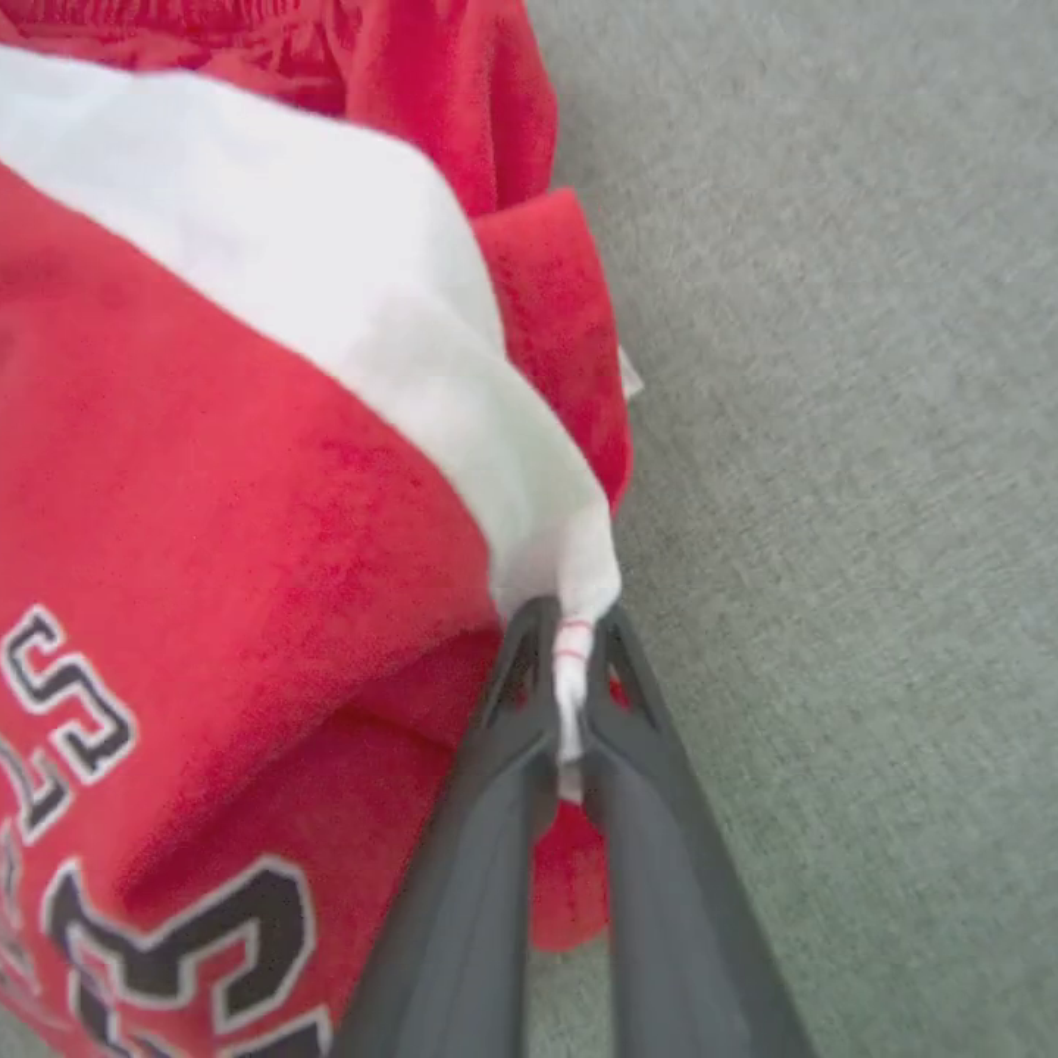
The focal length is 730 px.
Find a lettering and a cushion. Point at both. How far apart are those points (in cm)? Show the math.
Lettering: pixel (149, 970), depth ≈ 7.0 cm
Cushion: pixel (1030, 443), depth ≈ 13.5 cm
Gap in the image plane ≈ 14.2 cm
Depth gap = 13.5 − 7.0 = 6.5 cm
Distance = √(gap in the image plane² + depth gap²) = √(14.2² + 6.5²) = 15.6 cm
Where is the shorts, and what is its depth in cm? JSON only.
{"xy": [119, 485], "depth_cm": 8.5}
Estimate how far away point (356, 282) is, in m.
0.086
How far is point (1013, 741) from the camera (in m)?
0.124
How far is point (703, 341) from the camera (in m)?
0.144
